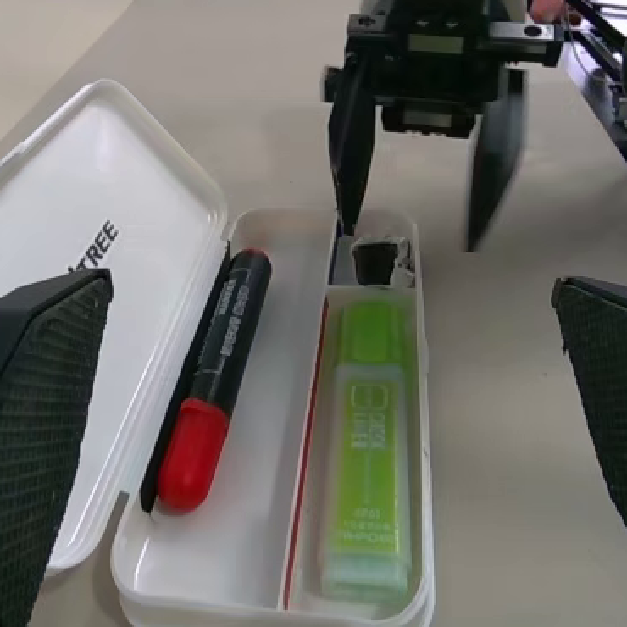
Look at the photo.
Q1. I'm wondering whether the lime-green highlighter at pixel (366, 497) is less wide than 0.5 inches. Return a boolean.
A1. false

